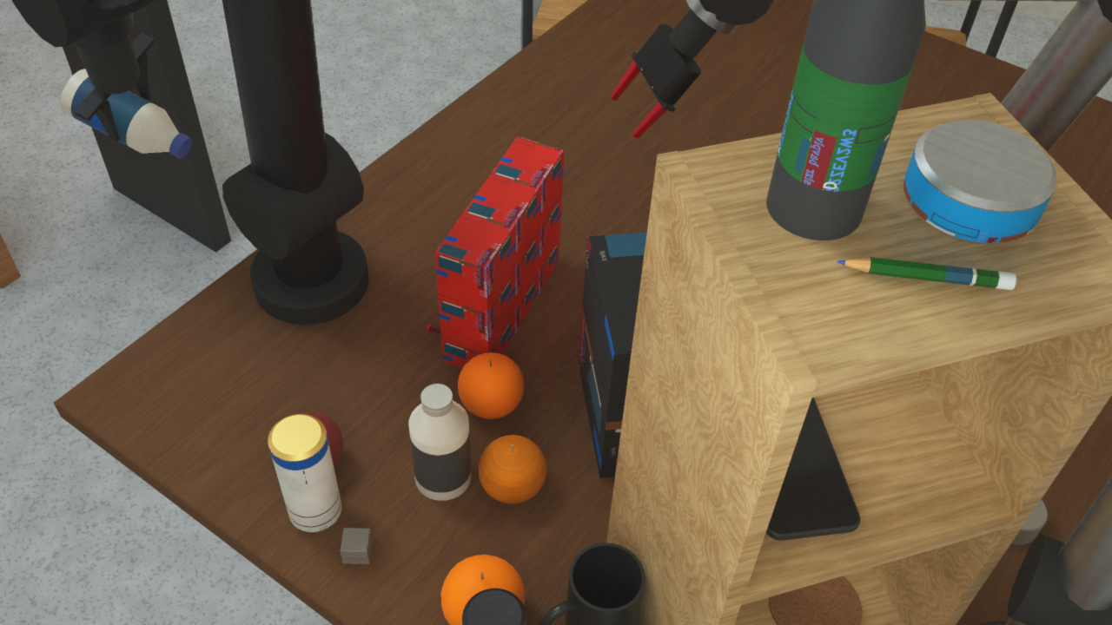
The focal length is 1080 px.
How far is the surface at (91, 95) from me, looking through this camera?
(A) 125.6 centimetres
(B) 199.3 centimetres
A

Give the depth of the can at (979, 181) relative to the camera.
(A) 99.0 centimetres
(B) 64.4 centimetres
B

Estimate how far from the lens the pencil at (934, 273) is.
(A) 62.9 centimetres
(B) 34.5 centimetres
A

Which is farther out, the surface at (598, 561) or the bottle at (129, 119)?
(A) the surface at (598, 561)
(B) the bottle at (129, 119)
B

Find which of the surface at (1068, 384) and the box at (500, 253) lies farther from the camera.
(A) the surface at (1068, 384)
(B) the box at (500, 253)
B

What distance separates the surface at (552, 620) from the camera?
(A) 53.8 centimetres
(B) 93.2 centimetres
B

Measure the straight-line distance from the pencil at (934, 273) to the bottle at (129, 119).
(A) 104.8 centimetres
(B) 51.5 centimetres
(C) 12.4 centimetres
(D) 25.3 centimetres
A

